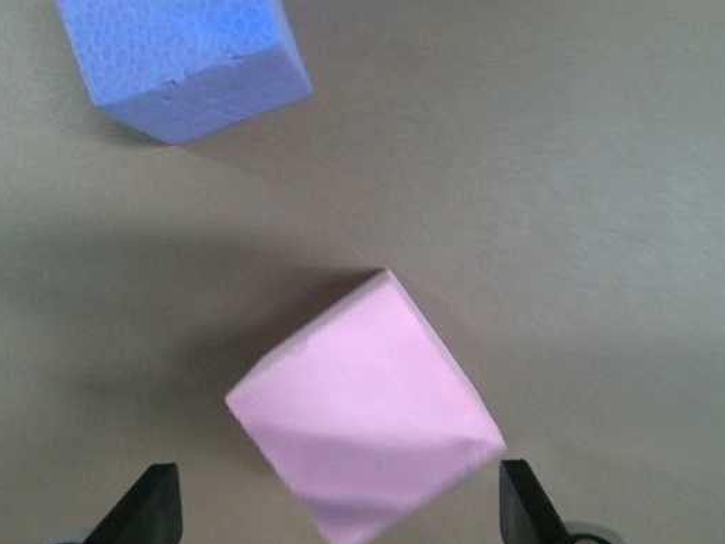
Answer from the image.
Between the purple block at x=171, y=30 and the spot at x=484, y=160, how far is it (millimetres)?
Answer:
118 millimetres
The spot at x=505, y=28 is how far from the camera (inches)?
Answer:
8.1 inches
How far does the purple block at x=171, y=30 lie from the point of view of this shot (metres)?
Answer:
0.151 metres
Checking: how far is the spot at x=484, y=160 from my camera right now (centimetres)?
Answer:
20.9 centimetres
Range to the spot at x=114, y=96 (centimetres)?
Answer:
15.3 centimetres
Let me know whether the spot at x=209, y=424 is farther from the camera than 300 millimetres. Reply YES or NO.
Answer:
NO
